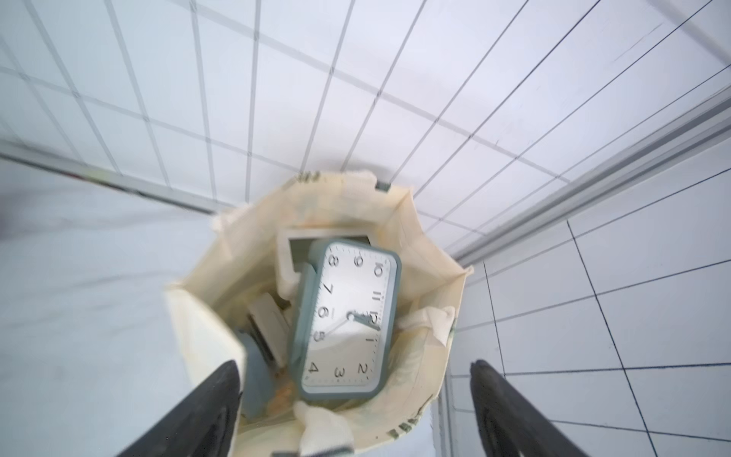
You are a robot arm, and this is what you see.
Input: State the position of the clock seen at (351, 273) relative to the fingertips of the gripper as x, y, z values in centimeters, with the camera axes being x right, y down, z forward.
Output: [-0.6, -0.6, 17.2]
